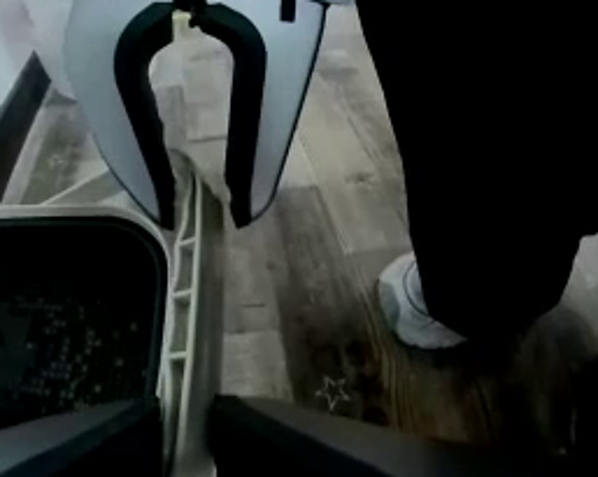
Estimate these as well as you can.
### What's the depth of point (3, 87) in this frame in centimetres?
49.5cm

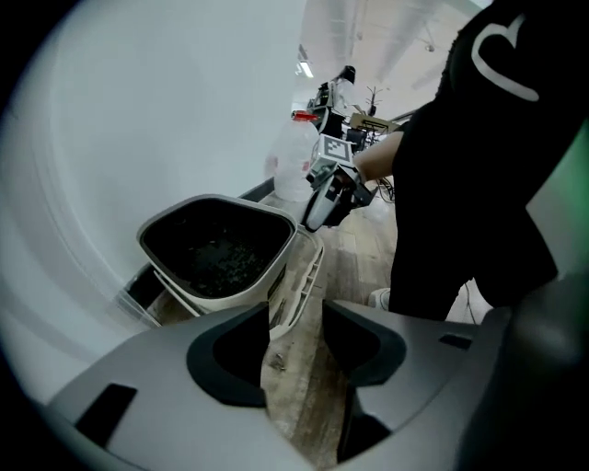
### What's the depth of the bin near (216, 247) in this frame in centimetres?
26.5cm

